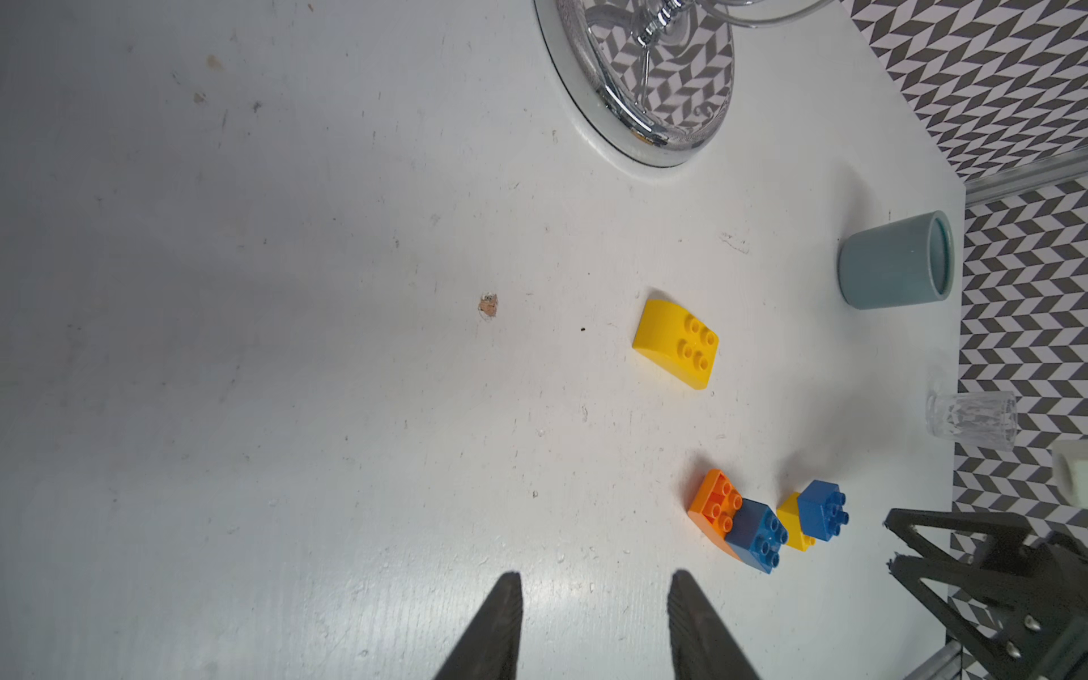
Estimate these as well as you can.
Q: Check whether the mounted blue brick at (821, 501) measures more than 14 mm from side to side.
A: yes
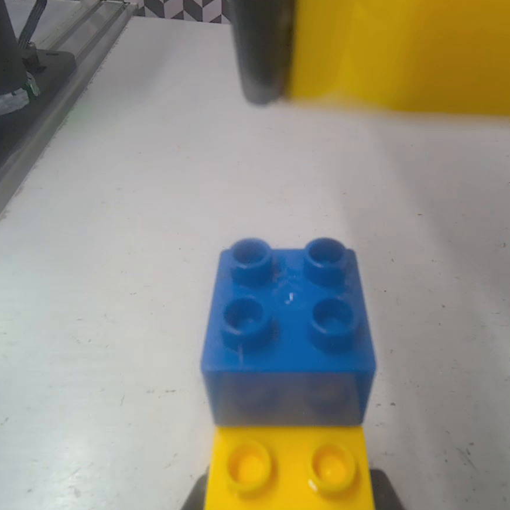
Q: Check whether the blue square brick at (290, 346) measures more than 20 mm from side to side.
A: yes
